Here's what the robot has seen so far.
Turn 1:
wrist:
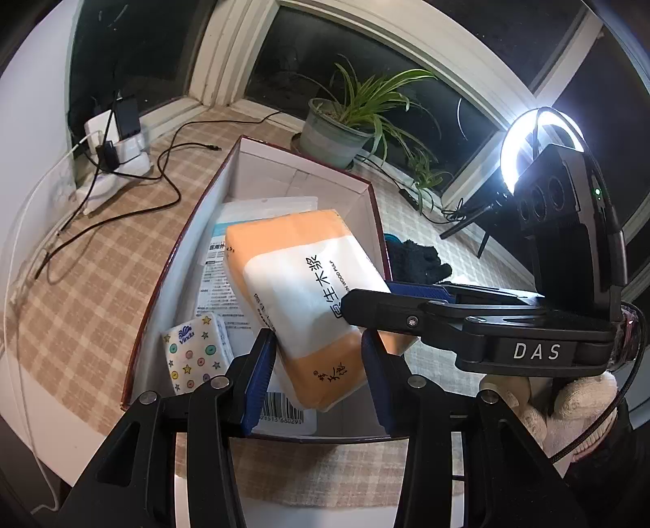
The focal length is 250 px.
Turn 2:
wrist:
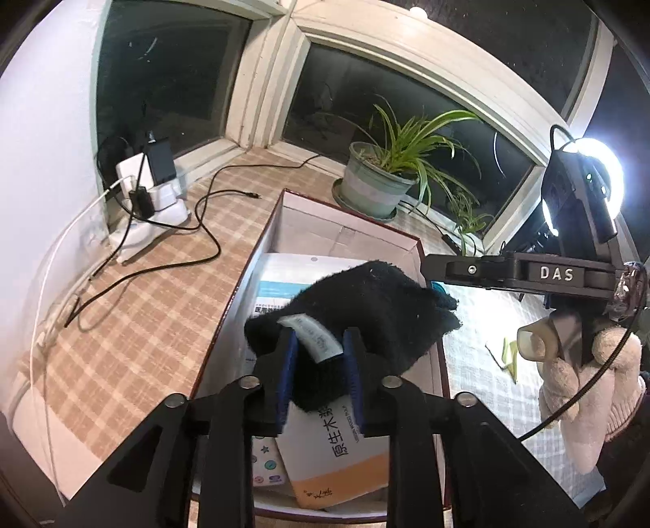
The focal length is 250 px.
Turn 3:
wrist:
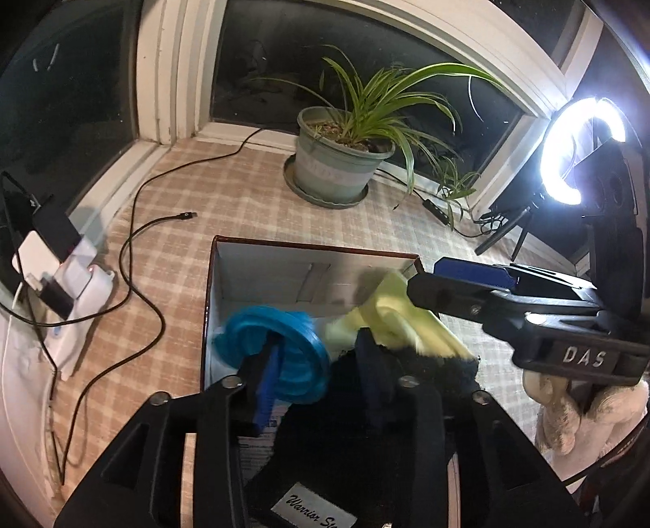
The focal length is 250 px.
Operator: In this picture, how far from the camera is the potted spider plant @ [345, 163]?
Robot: 31.6 cm
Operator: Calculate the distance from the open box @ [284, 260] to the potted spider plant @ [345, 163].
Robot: 18.5 cm
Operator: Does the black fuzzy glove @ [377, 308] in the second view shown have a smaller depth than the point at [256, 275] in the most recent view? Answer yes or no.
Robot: Yes
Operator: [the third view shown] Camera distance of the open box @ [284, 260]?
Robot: 21.0 cm
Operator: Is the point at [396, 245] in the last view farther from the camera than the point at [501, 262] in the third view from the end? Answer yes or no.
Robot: No
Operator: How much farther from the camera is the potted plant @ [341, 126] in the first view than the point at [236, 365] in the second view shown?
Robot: 19.1 cm
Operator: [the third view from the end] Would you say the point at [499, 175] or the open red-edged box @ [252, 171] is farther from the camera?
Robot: The point at [499, 175]
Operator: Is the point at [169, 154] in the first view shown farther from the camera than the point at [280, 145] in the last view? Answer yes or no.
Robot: No
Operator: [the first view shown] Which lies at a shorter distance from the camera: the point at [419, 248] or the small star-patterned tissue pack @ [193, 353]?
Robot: The small star-patterned tissue pack @ [193, 353]
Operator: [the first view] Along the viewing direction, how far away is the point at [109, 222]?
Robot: 23.1 cm
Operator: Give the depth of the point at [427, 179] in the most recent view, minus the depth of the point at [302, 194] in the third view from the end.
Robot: 18.0 cm
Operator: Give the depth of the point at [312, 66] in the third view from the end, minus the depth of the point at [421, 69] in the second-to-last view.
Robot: 9.5 cm
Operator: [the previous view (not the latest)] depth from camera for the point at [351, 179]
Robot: 46.2 cm
